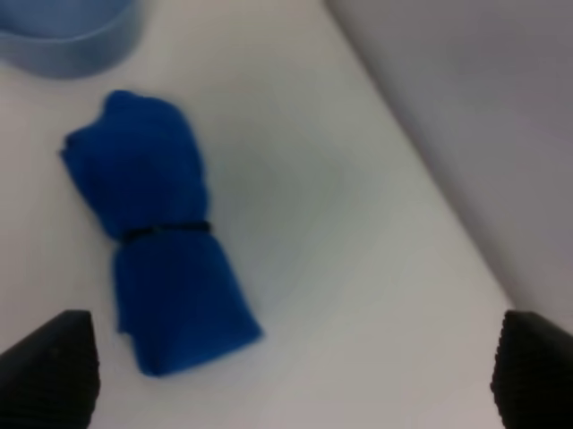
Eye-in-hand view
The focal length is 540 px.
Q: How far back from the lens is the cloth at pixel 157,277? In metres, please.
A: Around 0.279 meters
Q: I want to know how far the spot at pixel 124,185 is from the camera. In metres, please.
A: Around 0.298 meters
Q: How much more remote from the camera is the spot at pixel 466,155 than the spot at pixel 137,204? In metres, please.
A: Around 0.082 meters
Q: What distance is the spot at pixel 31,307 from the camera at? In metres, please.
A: Around 0.301 meters
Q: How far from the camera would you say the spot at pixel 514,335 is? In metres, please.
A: Around 0.112 meters
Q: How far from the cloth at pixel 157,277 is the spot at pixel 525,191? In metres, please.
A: Around 0.232 meters
